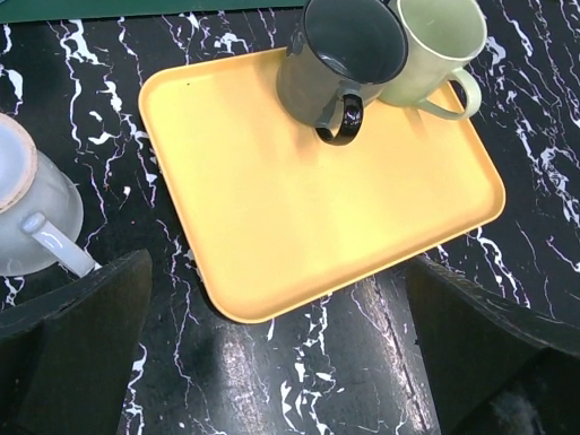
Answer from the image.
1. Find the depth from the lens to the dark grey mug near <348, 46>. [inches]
The estimated depth of the dark grey mug near <348, 46> from the camera is 15.3in.
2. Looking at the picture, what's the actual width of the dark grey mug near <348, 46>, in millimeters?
To grasp the dark grey mug near <348, 46>, the gripper must open about 77mm.
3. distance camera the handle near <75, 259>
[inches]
The handle near <75, 259> sits 10.7in from the camera.
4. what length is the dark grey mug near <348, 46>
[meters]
The maximum extent of the dark grey mug near <348, 46> is roughly 0.116m.
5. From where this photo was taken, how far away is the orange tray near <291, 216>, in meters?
From the lens, the orange tray near <291, 216> is about 0.370m away.
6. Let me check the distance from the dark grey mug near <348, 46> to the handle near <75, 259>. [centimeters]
Going straight from the dark grey mug near <348, 46> to the handle near <75, 259> covers 28.1cm.
